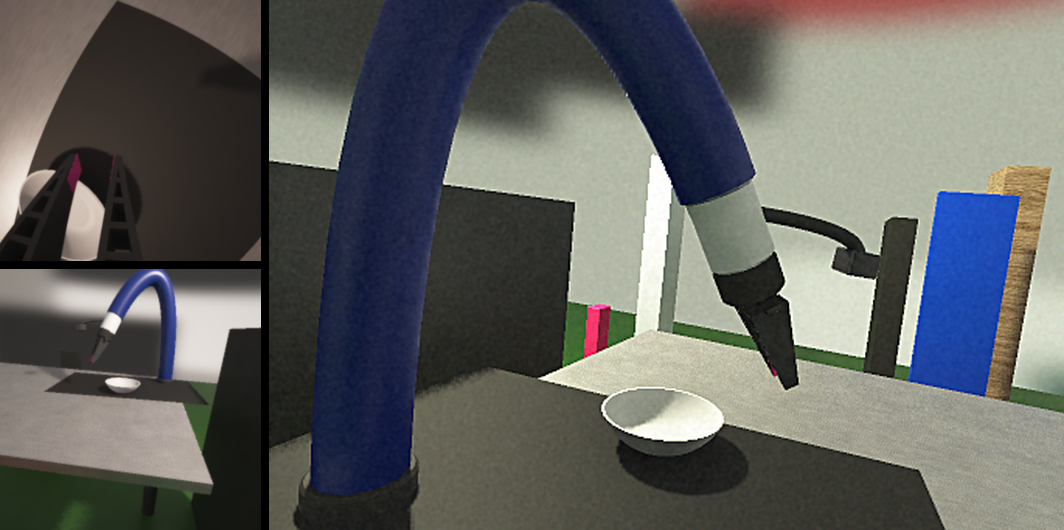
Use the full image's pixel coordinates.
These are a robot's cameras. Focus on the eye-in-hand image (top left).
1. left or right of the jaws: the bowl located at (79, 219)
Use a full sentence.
The bowl located at (79, 219) lies to the gripper's left.
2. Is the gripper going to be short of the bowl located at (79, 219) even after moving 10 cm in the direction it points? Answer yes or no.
no
